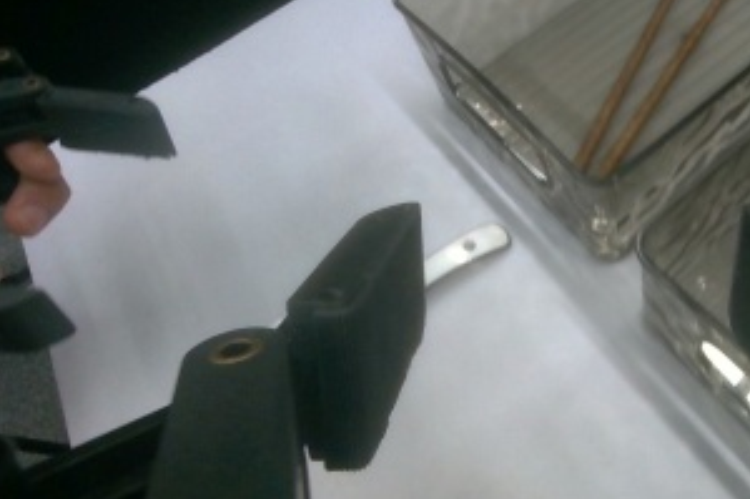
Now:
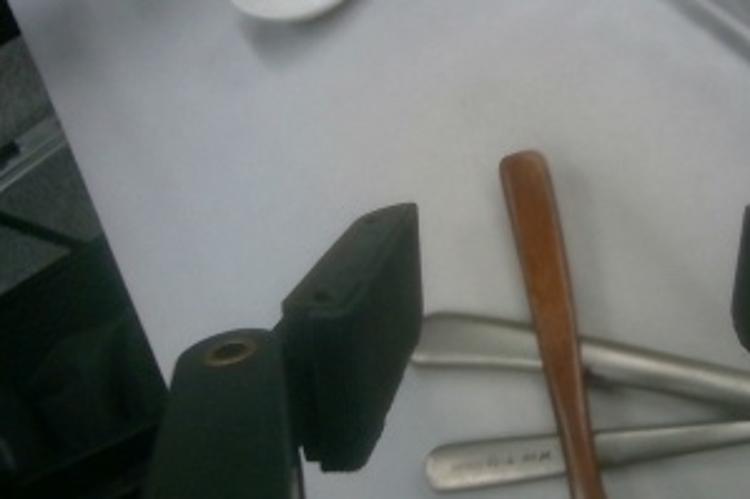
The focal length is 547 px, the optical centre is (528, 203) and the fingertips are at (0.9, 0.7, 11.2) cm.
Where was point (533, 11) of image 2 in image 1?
[524, 397]
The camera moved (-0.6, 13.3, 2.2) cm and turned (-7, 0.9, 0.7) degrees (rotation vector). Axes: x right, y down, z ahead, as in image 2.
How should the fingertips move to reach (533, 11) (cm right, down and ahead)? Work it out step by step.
Match in image 1: (524, 397)
Lens distortion: small
Without the rotation = (524, 397) rotated by (7, -0.9, -0.7) degrees = (518, 325)
Disparity in y = 325 − 11 = 314 px
Pixels from centre = 325 − 203 = 122 px
Depth = (focal length × move down − pixels from centre × move ahead) / disparity = (547 × 13.3 − 122 × 2.2) / 314 = (7275.1 − 268.4) / 314 = 7006.7 / 314 = 22.3 cm
Right of the camera = (x − centre x) × depth / focal length = (533 − 528) × 22.3 / 547 = 0.2 cm
Down from the camera = (y − centre y) × depth / focal length = (11 − 203) × 22.3 / 547 = -7.8 cm
From the fingertips = (right, down, depth) − fingertips = (0.2, -7.8, 22.3) − (0.9, 0.7, 11.2) = (-0.7, -8.5, 11.1) cm
Between the fingers? no
